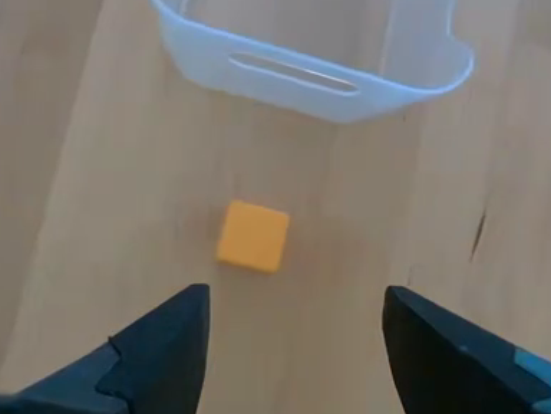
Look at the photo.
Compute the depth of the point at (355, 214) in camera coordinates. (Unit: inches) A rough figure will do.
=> About 10 in from the camera.
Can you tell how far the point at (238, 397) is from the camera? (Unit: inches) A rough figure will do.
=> Looks like 9 in.
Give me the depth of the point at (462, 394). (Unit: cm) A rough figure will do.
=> 7 cm, roughly.
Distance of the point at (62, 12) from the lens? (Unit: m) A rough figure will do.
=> The point at (62, 12) sits about 0.24 m away.
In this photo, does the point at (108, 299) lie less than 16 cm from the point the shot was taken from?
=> nope
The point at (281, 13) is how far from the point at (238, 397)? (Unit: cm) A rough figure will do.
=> Around 21 cm.
